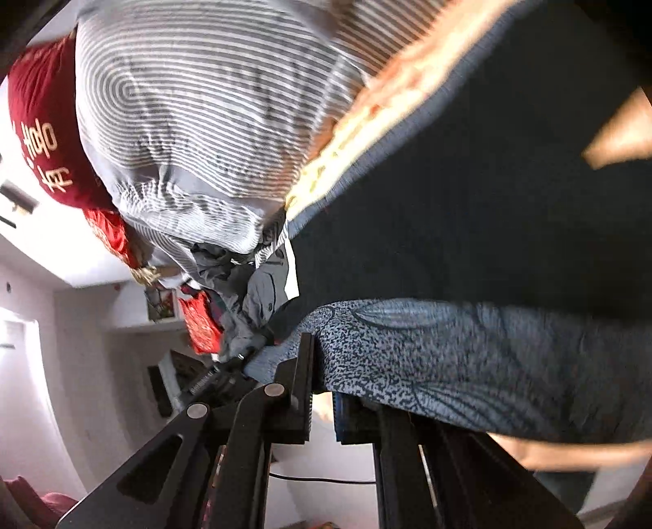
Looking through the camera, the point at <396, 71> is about 243 millimetres away.
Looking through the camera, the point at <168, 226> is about 682 millimetres away.
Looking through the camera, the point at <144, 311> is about 2996 millimetres away.
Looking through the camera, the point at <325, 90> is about 278 millimetres away.
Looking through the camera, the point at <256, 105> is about 293 millimetres away.
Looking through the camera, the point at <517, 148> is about 138 millimetres away.
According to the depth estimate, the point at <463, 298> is 189 millimetres from the camera.
